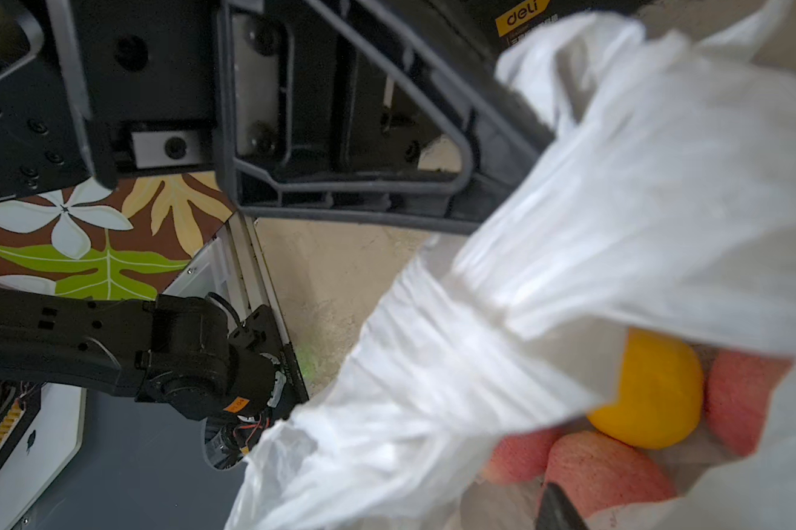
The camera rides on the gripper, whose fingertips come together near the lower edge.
To center on the plastic bag located at (x=720, y=212), the arm must translate right.
